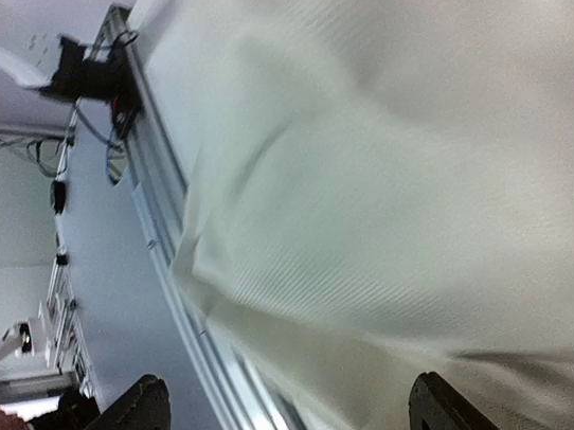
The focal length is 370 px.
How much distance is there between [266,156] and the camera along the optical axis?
0.280m

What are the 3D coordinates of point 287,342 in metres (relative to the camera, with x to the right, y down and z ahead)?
(0.000, 0.087, 0.240)

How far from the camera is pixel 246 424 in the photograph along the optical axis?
292mm

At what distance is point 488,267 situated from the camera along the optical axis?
0.571 ft

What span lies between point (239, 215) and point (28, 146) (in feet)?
2.258

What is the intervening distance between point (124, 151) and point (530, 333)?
501 mm

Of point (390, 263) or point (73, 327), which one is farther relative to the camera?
point (73, 327)

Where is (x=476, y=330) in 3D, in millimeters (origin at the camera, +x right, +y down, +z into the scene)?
(104, 64, 176)

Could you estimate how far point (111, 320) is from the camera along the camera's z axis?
515 mm

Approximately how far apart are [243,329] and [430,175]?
0.560 feet

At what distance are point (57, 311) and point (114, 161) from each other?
50.7 cm

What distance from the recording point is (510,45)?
15.9 cm

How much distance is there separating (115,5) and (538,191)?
708 mm

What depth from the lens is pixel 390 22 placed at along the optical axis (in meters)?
0.213

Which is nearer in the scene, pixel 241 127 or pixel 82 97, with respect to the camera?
pixel 241 127

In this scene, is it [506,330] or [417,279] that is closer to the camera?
[506,330]

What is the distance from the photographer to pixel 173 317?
14.67 inches

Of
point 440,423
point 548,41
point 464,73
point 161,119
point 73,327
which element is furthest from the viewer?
point 73,327

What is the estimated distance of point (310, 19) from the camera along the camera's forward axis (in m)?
0.260

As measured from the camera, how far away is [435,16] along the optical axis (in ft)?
0.627

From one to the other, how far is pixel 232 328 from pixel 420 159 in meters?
0.181

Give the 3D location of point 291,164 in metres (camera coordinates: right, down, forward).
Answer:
(0.003, -0.036, 0.262)

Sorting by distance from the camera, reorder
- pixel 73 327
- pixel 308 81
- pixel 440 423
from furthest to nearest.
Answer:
pixel 73 327, pixel 308 81, pixel 440 423
